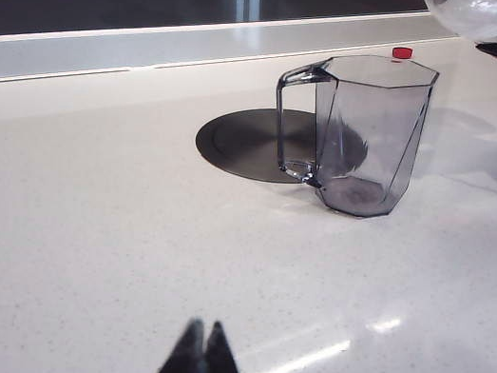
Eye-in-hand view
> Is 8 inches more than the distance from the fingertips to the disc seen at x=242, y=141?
no
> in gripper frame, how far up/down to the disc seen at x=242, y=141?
down by 4.3 inches
